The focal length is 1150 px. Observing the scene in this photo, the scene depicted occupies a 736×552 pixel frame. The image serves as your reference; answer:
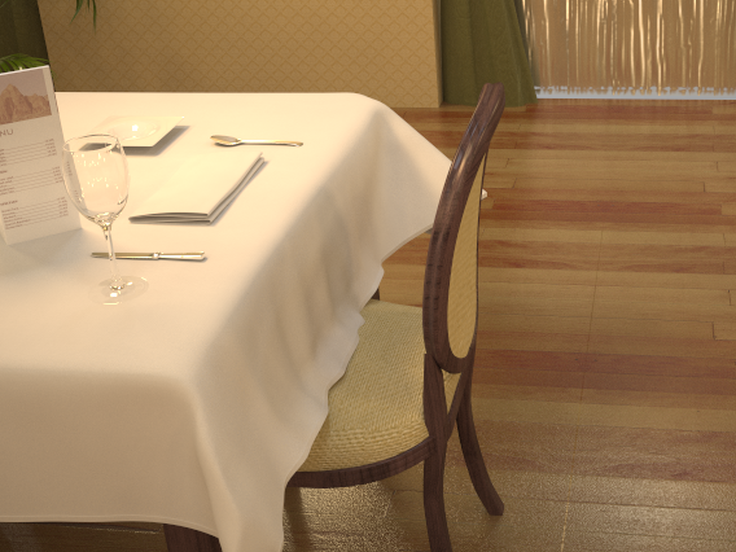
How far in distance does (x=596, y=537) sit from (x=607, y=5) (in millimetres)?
2716

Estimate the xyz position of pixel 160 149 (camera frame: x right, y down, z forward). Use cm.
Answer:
(-39, -24, 222)

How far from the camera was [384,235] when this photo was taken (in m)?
2.32

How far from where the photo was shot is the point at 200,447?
4.88 ft

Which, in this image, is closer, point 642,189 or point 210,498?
point 210,498

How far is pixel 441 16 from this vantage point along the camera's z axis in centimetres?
451

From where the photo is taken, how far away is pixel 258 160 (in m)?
2.11

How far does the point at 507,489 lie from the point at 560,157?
186 cm

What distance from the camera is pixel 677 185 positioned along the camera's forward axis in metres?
3.72

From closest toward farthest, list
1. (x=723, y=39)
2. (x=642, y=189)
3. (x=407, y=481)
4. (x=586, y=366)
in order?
1. (x=407, y=481)
2. (x=586, y=366)
3. (x=642, y=189)
4. (x=723, y=39)

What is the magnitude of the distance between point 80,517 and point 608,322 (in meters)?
1.69

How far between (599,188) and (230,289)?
230cm

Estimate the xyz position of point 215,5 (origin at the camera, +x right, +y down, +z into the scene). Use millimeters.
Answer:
(-608, -1083, 4621)

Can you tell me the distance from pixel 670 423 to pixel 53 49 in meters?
3.32

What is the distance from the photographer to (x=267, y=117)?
7.68 ft

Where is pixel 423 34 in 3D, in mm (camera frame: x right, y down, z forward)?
(215, -950, 4469)

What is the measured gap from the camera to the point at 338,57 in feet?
15.1

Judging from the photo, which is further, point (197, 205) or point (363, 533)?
point (363, 533)

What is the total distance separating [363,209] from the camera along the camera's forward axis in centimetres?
220

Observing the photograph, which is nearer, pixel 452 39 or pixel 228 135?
pixel 228 135

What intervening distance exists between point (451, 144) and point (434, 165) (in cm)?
187

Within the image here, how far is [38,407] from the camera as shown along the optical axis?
1.56 m

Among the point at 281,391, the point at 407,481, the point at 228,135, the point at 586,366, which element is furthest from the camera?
the point at 586,366
